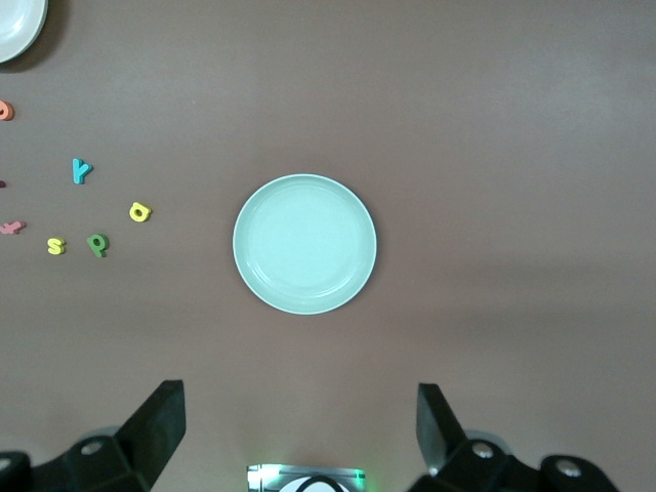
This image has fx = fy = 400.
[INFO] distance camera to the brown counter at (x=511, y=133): 527 mm.
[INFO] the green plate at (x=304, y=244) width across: 199 mm.
